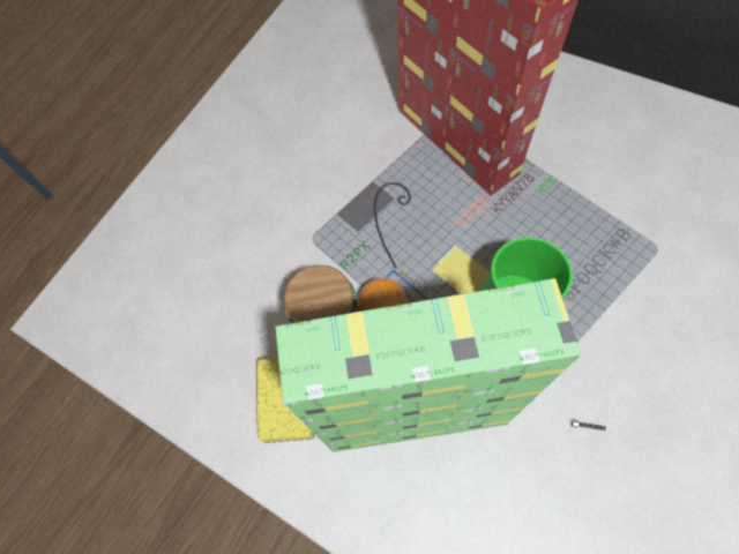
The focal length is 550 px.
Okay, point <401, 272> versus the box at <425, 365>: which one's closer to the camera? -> box at <425, 365>
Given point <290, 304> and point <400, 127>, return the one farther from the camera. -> point <400, 127>
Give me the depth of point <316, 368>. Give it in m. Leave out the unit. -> 0.384
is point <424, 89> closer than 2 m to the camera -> Yes.
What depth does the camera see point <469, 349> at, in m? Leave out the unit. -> 0.384
